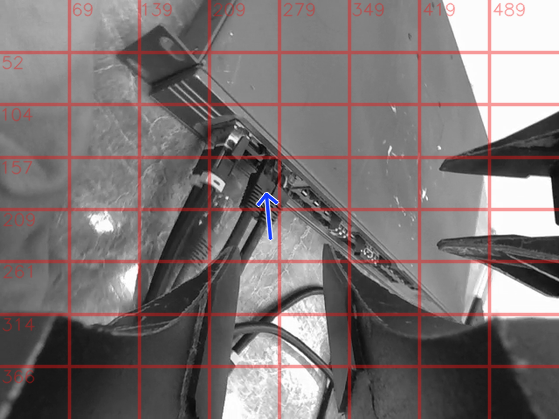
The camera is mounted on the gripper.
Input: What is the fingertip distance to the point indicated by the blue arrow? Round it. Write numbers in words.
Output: five centimetres
